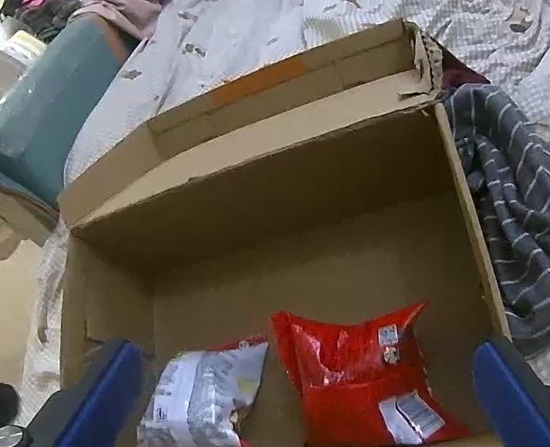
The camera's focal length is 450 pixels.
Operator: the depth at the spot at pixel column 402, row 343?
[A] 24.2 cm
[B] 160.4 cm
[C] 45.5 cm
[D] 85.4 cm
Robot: [A]
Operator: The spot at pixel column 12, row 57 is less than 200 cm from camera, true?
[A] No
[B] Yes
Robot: [B]
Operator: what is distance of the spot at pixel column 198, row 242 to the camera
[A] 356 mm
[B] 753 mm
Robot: [A]
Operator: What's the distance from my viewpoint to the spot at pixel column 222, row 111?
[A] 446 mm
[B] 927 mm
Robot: [A]
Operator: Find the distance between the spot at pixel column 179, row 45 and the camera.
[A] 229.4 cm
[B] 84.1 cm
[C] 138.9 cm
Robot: [B]
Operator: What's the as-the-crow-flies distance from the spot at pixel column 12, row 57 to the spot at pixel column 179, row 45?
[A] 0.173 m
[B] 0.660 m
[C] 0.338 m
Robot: [C]
